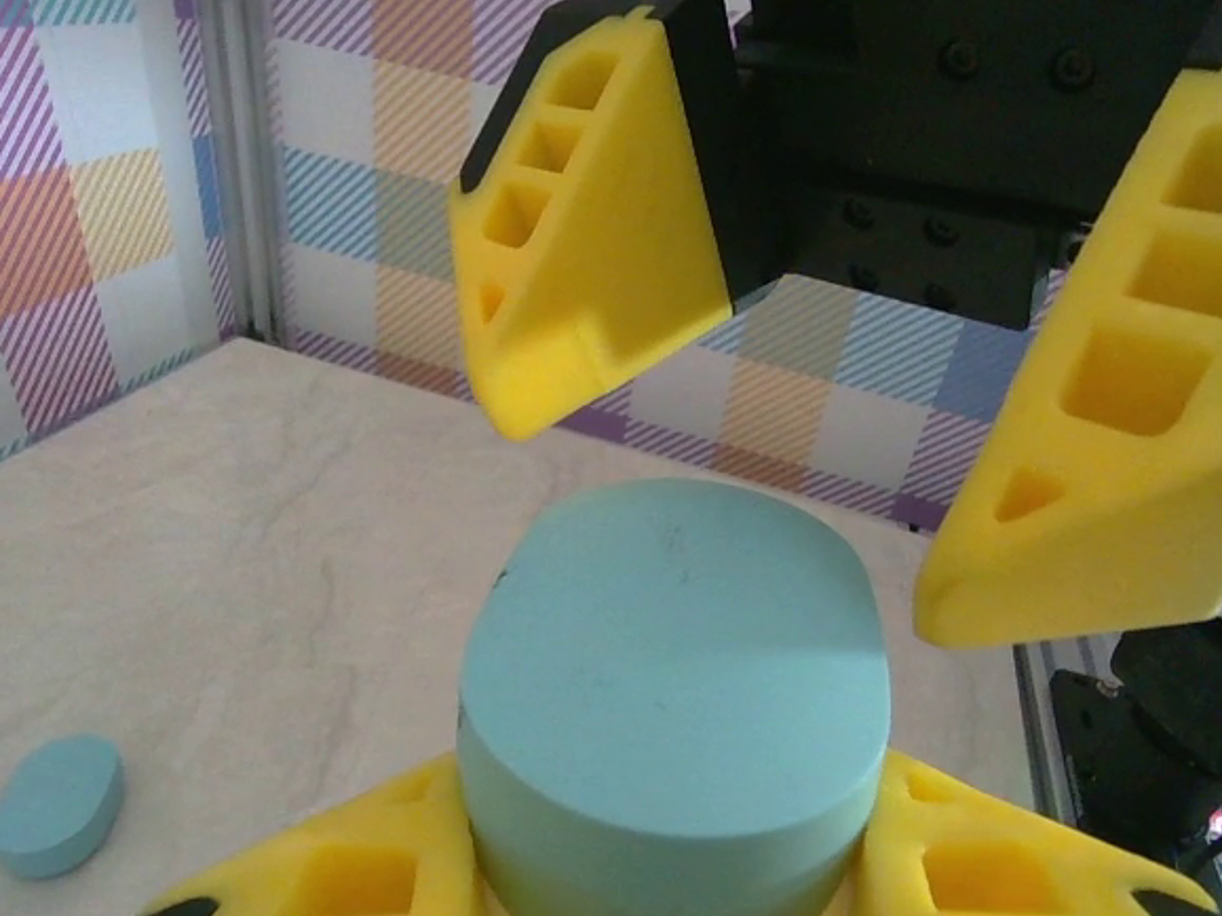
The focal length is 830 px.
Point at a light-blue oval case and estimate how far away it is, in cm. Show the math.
Location: (64, 794)
Opposite edges: (62, 737), (62, 872)
Size in the image = 872 - 737 = 135 px
Physical size ≈ 5.9 cm
Depth = focal length · physical size / size in the image = 830 · 5.9 / 135 = 36.3 cm
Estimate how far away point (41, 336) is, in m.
0.601
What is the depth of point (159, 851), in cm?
36.5
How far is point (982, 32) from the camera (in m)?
0.118
